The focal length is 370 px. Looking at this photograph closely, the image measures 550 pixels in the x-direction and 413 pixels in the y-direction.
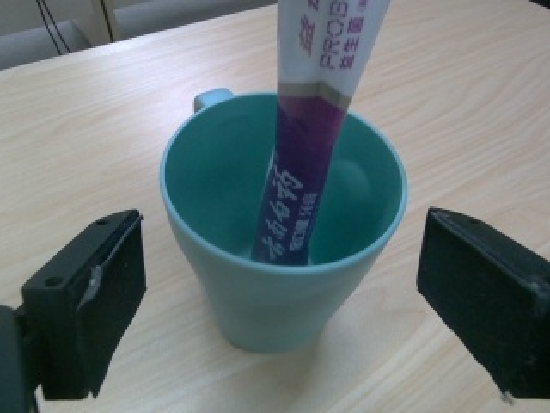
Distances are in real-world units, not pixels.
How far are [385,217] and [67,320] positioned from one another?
10.9 centimetres

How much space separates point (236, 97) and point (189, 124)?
0.94 inches

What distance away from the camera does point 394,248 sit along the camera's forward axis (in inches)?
9.39

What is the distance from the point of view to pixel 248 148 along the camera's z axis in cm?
17.4

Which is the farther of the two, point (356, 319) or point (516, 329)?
point (356, 319)

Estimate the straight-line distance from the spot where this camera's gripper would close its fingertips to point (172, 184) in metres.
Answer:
0.047

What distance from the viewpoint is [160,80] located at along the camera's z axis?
1.086 feet

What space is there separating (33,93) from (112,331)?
314mm

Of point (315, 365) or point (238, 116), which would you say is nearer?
point (238, 116)

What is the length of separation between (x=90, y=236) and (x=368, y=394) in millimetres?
160

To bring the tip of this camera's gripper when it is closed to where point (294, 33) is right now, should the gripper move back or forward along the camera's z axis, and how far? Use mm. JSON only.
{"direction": "back", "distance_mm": 24}

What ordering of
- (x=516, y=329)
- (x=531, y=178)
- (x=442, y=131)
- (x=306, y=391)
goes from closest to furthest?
1. (x=516, y=329)
2. (x=306, y=391)
3. (x=531, y=178)
4. (x=442, y=131)

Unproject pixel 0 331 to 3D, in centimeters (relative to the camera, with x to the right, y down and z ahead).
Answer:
(-4.4, 2.0, 5.7)

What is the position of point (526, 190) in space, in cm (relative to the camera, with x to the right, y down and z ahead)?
(18.0, -1.2, 28.1)

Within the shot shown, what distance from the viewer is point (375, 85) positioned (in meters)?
0.351

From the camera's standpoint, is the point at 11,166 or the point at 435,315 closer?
the point at 435,315

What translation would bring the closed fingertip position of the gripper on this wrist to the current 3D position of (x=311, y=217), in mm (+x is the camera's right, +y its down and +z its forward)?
(13, -3, 24)

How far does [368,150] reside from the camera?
5.98 inches

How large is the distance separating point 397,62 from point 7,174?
0.356 m

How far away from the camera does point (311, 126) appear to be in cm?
10.1

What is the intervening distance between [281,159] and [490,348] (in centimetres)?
7.1

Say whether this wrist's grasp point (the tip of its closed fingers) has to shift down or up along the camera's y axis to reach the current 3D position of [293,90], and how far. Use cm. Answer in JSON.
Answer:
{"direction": "up", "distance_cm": 3.8}

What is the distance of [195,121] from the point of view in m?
0.146

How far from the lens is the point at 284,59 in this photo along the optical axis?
0.318 ft

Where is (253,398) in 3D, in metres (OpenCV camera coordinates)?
(-0.011, 0.092, 0.177)

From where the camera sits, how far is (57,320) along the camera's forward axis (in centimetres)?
6.2

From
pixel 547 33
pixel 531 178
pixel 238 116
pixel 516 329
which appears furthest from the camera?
pixel 547 33
